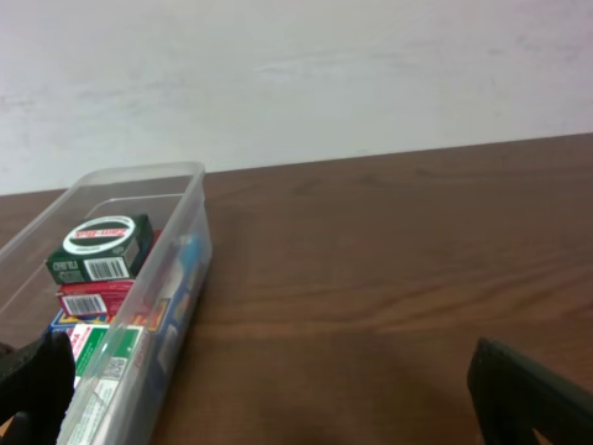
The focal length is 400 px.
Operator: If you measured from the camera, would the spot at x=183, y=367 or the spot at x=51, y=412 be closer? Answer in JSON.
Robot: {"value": "spot at x=51, y=412"}
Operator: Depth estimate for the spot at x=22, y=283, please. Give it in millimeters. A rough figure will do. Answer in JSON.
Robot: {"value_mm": 298}
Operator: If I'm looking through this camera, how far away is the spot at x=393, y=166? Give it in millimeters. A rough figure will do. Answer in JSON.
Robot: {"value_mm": 582}
